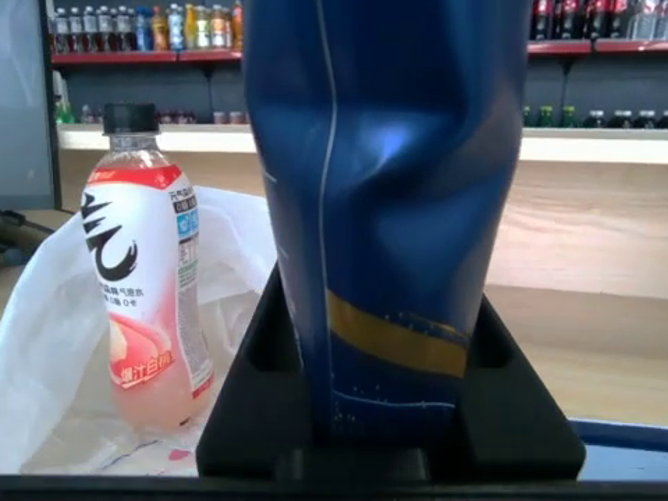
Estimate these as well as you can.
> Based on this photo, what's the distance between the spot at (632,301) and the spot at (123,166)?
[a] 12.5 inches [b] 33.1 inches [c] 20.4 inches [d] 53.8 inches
[c]
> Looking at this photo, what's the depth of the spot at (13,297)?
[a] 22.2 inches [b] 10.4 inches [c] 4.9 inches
[b]
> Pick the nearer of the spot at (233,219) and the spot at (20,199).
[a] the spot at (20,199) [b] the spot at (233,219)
[b]
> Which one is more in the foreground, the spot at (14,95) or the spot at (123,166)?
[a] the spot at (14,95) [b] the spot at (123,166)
[b]
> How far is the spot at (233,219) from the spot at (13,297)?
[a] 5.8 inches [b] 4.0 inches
[a]
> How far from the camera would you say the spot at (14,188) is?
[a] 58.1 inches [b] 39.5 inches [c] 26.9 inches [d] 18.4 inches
[d]
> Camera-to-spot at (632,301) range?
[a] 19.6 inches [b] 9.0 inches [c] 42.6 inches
[a]
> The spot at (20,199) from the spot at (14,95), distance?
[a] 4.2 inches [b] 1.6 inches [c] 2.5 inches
[a]
